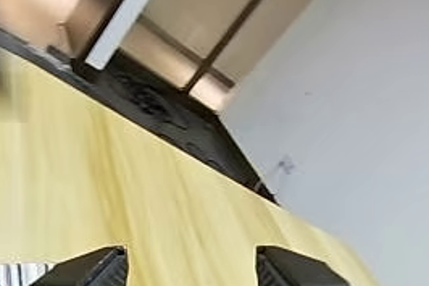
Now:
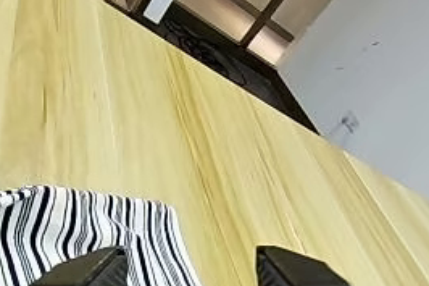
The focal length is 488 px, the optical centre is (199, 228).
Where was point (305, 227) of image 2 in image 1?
[217, 277]
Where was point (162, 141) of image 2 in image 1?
[72, 198]
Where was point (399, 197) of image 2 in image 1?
[318, 243]
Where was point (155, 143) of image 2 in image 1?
[64, 200]
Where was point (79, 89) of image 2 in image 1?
out of view
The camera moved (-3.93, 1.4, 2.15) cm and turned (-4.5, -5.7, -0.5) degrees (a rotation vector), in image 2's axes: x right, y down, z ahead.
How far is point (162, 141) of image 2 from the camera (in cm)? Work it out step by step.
In image 1: (72, 198)
Lens distortion: small
Corrected for the turn = (72, 198) rotated by (4.5, 5.7, 0.5) degrees = (122, 159)
Parallax in x = 122 - 162 = -40 px
Pixels from centre = 122 - 199 = -77 px
Depth = (focal length · move right - pixels from centre · move ahead) / parallax = (488 · (-3.93) - (-77) · 2.15) / (-40) = (-1917.84 - (-165.55)) / (-40) = -1752.29 / (-40) = 43.8 cm
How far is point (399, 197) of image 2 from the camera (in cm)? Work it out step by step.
In image 1: (318, 243)
Lens distortion: small
Corrected for the turn = (318, 243) rotated by (4.5, 5.7, 0.5) degrees = (371, 206)
Parallax in x = 371 - 399 = -28 px
Pixels from centre = 371 - 199 = 172 px
Depth = (focal length · move right - pixels from centre · move ahead) / parallax = (488 · (-3.93) - 172 · 2.15) / (-28) = (-1917.84 - 369.8) / (-28) = -2287.64 / (-28) = 81.7 cm
